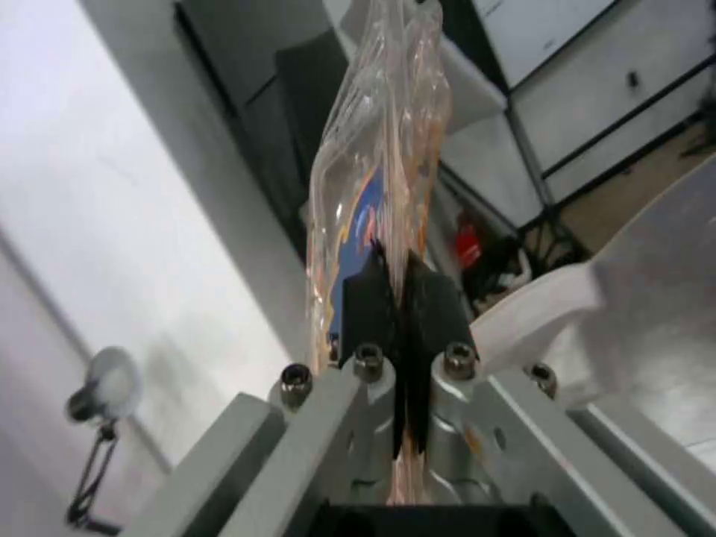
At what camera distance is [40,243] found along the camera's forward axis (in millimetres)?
933

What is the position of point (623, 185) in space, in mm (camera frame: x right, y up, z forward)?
(1842, 437, 2520)

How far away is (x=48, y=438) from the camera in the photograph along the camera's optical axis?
3.687ft

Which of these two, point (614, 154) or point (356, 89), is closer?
point (356, 89)

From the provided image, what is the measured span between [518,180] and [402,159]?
307.4 centimetres

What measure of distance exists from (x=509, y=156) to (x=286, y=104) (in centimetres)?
238.8

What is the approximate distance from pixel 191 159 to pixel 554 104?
2.815 m

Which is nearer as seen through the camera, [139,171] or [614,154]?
[139,171]

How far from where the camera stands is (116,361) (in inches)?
31.93

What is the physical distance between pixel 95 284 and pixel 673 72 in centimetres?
353.6

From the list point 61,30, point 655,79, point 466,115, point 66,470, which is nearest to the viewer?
point 61,30

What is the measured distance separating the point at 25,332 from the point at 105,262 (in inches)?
13.55

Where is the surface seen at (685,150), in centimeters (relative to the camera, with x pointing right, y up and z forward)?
(215.8, 59.0, 239.9)

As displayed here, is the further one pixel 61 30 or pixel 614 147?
pixel 614 147

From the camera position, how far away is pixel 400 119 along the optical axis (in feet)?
0.455

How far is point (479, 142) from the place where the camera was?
113.30 inches

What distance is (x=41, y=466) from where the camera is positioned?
1176mm

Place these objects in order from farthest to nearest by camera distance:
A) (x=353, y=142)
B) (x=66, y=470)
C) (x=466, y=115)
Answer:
(x=466, y=115) > (x=66, y=470) > (x=353, y=142)

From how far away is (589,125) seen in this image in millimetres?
2763

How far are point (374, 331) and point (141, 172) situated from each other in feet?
2.811

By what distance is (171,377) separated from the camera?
972mm

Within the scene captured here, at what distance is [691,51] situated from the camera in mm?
2540

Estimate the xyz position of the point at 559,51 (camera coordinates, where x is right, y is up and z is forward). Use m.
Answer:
(1.401, 1.145, 2.531)
